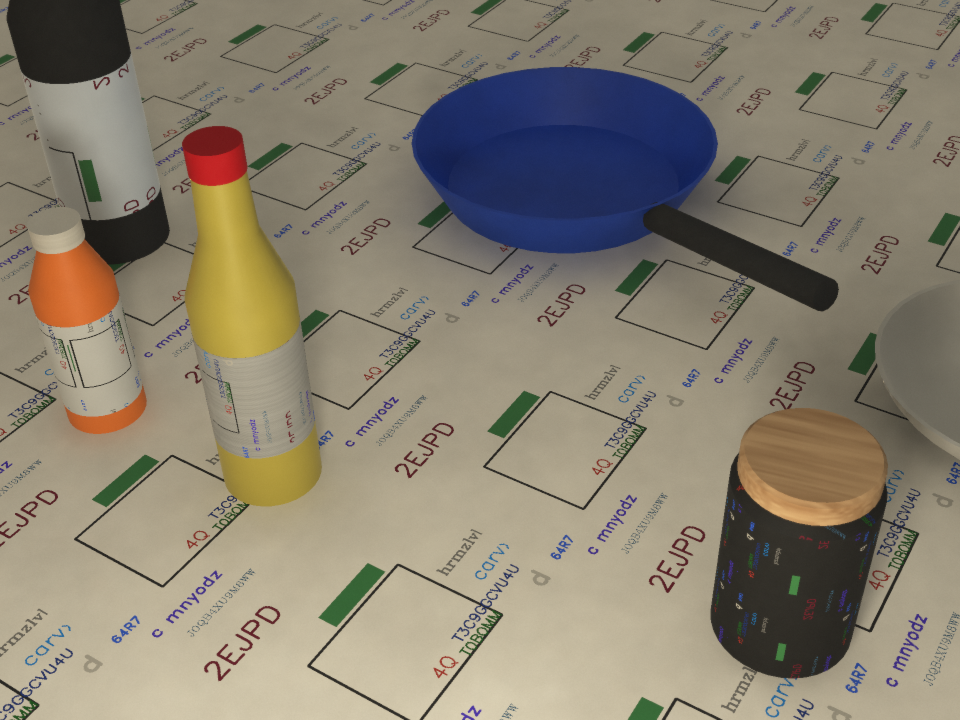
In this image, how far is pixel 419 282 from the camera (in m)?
0.922

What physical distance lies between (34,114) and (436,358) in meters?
0.335

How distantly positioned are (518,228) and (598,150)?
0.556 feet

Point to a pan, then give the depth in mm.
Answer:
(587,169), 1030 mm

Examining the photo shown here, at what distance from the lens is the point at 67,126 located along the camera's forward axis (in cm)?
87.6

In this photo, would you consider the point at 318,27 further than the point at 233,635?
Yes

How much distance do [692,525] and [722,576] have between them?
9.7cm

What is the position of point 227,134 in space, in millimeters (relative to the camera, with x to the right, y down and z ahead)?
(-127, -113, 632)

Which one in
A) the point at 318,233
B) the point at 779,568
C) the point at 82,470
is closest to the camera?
the point at 779,568

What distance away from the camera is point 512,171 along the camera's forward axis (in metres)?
1.031

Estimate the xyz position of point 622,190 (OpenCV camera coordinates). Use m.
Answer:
(0.114, -0.135, 1.004)

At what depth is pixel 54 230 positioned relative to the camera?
724mm

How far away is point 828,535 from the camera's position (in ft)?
1.885

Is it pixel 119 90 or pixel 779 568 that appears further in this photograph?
pixel 119 90

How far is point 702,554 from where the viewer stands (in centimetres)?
71.3

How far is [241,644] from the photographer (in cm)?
67.3

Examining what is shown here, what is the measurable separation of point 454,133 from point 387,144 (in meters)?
0.065

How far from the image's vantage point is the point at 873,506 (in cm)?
57.9
